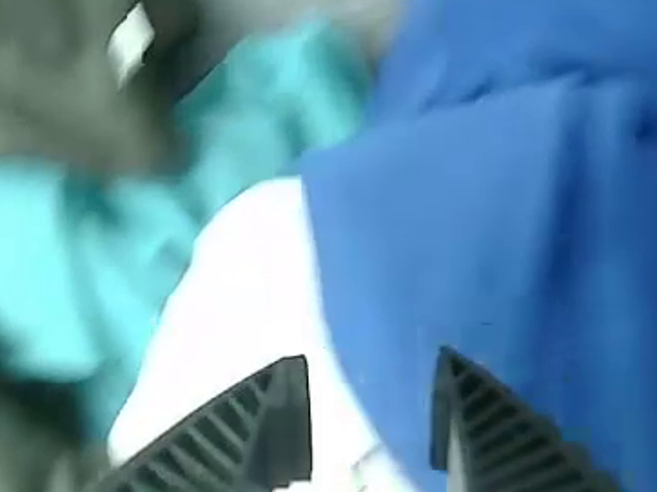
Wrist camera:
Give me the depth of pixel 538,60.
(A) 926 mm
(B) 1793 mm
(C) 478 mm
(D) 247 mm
(D) 247 mm
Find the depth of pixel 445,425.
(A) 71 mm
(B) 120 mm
(B) 120 mm
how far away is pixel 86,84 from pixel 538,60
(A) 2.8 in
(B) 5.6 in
(B) 5.6 in
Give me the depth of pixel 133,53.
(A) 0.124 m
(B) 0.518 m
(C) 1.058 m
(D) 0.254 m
(D) 0.254 m
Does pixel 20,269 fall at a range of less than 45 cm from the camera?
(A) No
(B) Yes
(B) Yes
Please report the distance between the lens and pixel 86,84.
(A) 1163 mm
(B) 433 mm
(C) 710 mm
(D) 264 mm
(D) 264 mm
